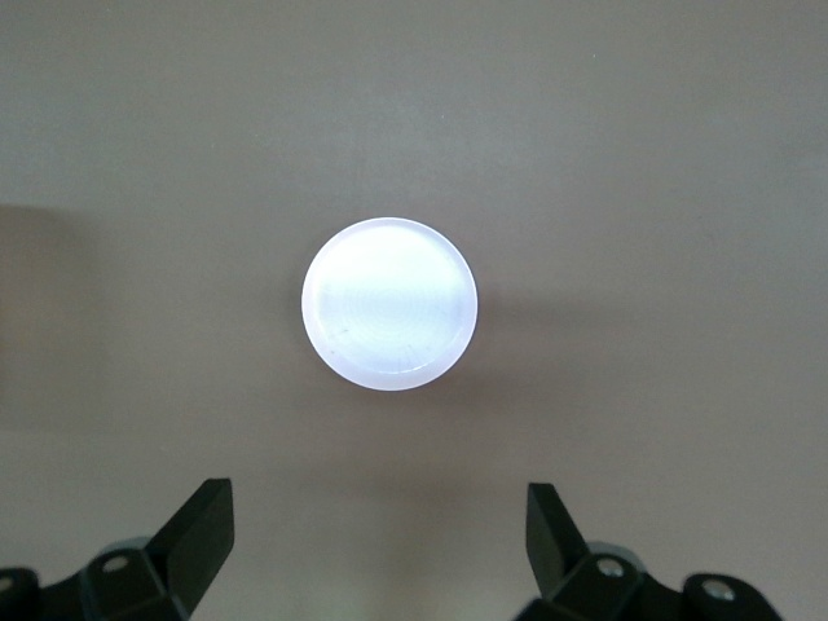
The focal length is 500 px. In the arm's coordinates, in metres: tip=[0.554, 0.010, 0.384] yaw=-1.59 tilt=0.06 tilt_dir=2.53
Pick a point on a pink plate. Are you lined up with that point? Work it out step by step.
Pink plate: pixel (390, 304)
Going straight down, the gripper lands at: (415, 309)
Error right in the picture ~ -0.027 m
Error up in the picture ~ 0.005 m
Picture right, in the arm's axes = (cos(yaw), sin(yaw)) = (cos(-1.59), sin(-1.59)) = (-0.019, -1.000)
Picture up, in the arm's axes = (-sin(yaw), cos(yaw)) = (1.000, -0.019)
Move = error right * picture right + error up * picture up = -0.027 * (-0.019, -1.000) + 0.005 * (1.000, -0.019) = (0.006, 0.027) m
Target = tip + move = (0.554, 0.010) + (0.006, 0.027) = (0.560, 0.037) m
Length of the move = sqrt(0.006**2 + 0.027**2) = 0.028 m
Lined up (within 0.02 m)? 0.028 >= 0.02, so no
